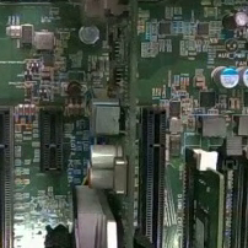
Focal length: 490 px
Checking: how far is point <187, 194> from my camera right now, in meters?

0.207 m.

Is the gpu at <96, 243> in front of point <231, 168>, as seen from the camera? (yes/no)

Yes.

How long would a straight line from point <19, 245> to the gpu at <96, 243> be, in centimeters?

8.2 cm.

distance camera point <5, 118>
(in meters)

0.191 m.

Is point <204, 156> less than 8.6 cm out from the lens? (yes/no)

No.

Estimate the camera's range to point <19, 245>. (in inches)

7.9 in.

